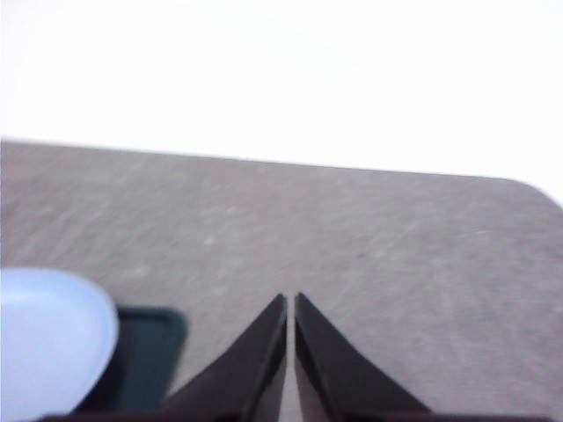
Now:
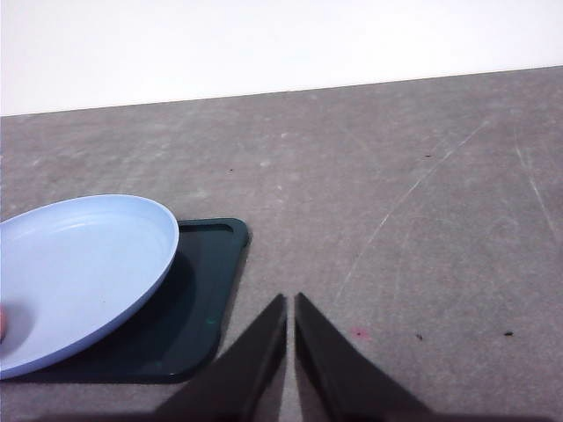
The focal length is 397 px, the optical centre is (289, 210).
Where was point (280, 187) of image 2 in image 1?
[222, 274]
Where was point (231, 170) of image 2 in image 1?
[174, 246]
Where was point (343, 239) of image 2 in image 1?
hidden
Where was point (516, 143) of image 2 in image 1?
[435, 253]
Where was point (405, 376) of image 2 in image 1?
out of view
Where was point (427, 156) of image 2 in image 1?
[360, 255]
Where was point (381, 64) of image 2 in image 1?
[326, 150]
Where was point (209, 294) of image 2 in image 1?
[142, 400]
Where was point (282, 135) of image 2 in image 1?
[228, 211]
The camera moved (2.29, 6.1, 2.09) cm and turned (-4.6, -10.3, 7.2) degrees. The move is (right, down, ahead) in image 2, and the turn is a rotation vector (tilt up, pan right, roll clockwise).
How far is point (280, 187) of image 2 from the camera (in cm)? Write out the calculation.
In image 1: (222, 274)
Lens distortion: small
Corrected for the turn = (222, 274) rotated by (4.6, 10.3, -7.2) degrees = (301, 244)
Shift in y = 244 − 187 = 57 px
Pixels from centre = 244 − 210 = 34 px
Depth = (focal length × move down − pixels from centre × move ahead) ÷ shift = (397 × 6.1 − 34 × 2.09) ÷ 57 = (2421.7 − 71.06) ÷ 57 = 2350.64 ÷ 57 = 41.2 cm
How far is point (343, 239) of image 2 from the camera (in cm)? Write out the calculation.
In image 1: hidden, so can't triangulate
Depth ≈ 33.7 cm
